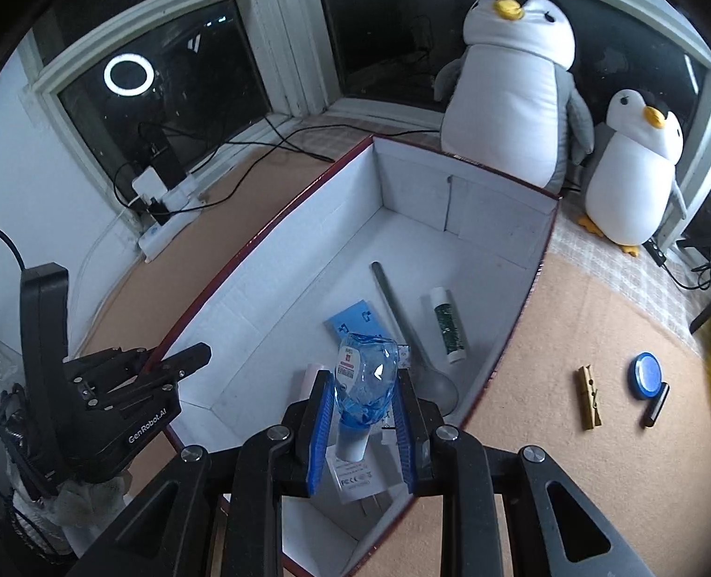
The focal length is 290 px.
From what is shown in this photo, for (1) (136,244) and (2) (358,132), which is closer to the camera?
(1) (136,244)

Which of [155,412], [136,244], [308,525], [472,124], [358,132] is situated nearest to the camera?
[155,412]

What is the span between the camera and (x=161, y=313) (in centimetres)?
31.6

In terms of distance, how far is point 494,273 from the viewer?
270mm

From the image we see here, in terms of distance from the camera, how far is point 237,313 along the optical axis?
22.6 cm

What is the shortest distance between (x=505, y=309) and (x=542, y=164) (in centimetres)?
18.4

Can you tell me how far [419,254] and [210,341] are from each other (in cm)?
21.8

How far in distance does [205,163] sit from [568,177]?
628 millimetres

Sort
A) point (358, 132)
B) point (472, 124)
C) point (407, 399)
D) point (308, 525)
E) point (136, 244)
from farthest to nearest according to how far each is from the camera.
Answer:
point (358, 132), point (136, 244), point (472, 124), point (308, 525), point (407, 399)

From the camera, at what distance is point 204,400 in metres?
0.229

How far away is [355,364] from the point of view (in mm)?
114

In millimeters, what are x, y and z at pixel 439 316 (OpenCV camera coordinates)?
(73, 24, 244)

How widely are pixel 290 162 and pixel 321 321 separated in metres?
0.305

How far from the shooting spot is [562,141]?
0.795 feet

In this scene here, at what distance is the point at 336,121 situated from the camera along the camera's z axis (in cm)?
50.8

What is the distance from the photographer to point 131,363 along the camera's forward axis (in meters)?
0.164

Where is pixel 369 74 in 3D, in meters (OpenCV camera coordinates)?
(0.026, -0.450, 0.482)

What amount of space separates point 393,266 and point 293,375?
0.477 ft

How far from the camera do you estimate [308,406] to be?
3.61 inches

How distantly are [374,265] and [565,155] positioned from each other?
27.9 centimetres

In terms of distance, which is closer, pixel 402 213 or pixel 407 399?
pixel 407 399

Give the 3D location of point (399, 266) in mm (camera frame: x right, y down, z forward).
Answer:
(45, -23, 292)

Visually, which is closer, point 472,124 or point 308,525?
point 308,525
